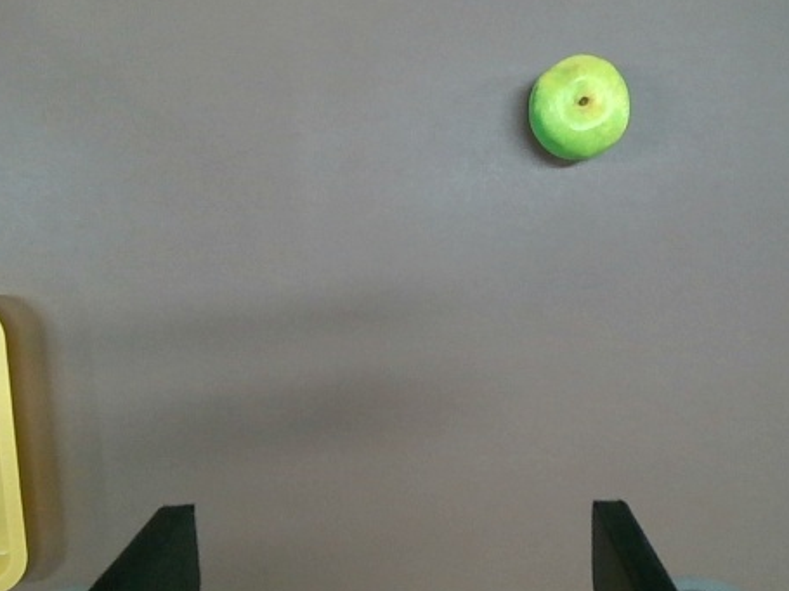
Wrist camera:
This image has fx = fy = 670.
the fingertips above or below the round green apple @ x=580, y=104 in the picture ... below
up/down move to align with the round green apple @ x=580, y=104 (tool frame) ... 6 in up
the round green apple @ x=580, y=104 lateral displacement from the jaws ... 5 in right
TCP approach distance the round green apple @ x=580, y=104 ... 15 in
